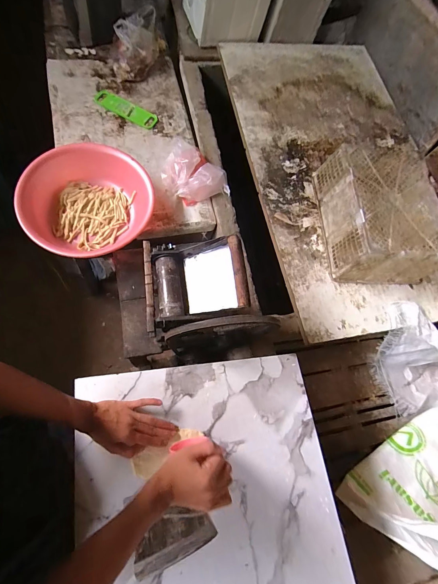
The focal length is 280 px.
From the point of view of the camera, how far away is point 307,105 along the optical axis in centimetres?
134.6

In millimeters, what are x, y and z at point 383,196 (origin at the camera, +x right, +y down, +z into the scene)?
(522, -310, 1020)

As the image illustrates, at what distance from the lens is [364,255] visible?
0.94 metres

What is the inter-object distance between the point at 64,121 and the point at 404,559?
5.833 ft

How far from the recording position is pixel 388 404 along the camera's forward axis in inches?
44.16

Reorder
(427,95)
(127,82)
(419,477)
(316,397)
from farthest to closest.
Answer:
1. (427,95)
2. (127,82)
3. (316,397)
4. (419,477)

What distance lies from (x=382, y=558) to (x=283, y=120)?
4.954 feet

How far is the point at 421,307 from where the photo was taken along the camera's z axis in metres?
1.06

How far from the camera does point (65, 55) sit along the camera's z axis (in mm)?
1235

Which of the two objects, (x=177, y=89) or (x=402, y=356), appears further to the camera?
(x=177, y=89)

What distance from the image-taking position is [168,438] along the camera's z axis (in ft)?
1.79

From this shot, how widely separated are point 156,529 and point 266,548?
20.7 centimetres

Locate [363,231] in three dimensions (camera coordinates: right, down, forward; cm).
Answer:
(42.8, -18.3, 94.2)

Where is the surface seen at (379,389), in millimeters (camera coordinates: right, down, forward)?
(576, 360, 1135)

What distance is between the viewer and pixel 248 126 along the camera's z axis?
121.9 cm

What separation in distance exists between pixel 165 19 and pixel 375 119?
67.14 inches

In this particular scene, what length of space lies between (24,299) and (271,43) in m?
1.84

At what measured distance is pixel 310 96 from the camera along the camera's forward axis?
1.37 meters

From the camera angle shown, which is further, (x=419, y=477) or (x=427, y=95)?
(x=427, y=95)

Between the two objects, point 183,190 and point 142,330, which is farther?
point 183,190

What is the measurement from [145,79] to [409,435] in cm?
169.9

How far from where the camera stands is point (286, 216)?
3.634ft

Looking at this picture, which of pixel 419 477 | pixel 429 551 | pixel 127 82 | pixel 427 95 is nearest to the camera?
pixel 429 551
